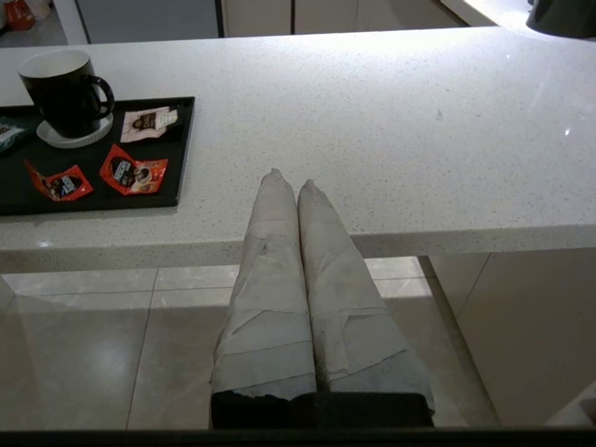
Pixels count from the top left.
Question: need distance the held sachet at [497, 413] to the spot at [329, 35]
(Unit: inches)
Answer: There isn't a held sachet in this view.

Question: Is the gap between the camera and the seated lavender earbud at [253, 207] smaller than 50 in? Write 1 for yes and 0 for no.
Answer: This image doesn't seem to have a seated lavender earbud in it.

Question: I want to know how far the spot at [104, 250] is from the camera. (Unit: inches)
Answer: 15.8 in

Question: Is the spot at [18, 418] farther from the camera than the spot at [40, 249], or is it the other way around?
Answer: the spot at [18, 418]

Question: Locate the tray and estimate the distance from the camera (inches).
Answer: [183, 149], 19.7 in

